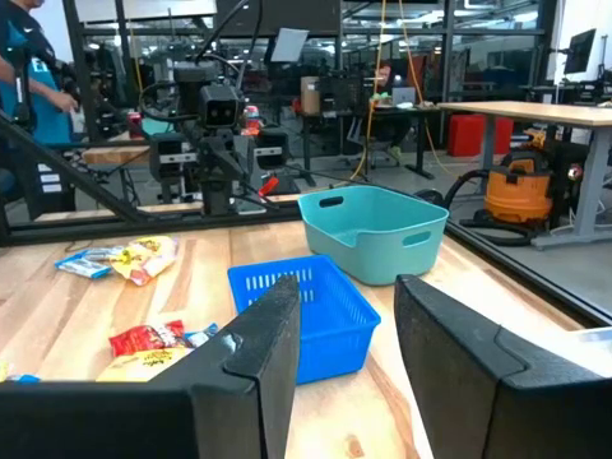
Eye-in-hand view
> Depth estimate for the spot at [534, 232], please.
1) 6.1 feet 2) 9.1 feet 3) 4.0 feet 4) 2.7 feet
2
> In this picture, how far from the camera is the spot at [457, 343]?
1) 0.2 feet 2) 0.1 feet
1
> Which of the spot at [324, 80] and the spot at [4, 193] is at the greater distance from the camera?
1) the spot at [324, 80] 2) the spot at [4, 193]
1
